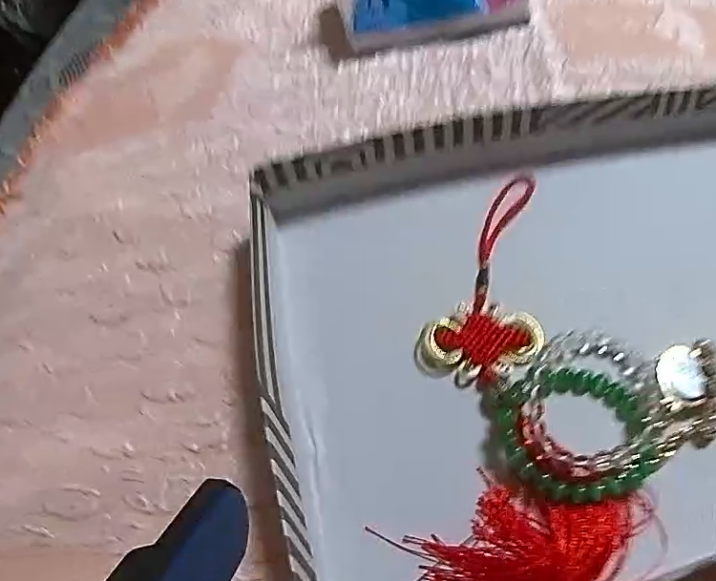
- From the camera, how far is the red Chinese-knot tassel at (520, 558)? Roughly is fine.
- Maybe 19 cm.
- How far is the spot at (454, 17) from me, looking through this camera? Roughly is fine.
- The depth is 38 cm.
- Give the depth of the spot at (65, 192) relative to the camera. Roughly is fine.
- I'd estimate 37 cm.
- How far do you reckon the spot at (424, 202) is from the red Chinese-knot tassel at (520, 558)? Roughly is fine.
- About 18 cm apart.
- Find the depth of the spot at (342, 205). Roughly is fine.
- It's about 30 cm away.
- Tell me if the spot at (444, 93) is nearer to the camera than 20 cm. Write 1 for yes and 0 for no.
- 0
